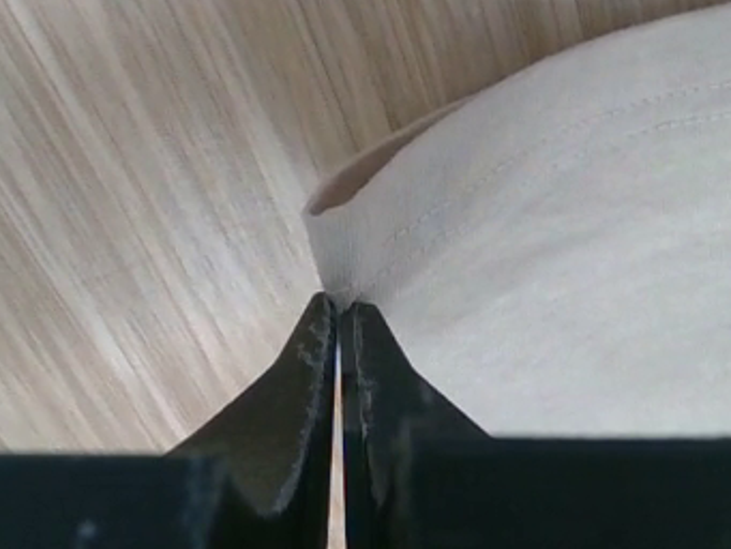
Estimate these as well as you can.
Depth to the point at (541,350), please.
It's roughly 0.193 m from the lens.
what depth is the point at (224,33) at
Close to 0.152 m.
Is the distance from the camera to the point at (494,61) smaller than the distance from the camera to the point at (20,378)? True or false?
True
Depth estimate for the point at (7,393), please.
Roughly 0.197 m.
